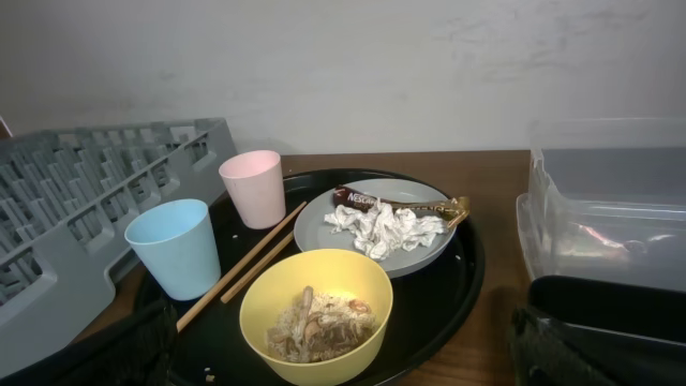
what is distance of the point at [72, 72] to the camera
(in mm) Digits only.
725
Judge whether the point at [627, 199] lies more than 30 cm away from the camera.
Yes
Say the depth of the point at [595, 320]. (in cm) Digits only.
26.5
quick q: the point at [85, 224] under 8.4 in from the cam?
No
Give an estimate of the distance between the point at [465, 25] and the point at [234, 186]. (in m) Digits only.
0.403
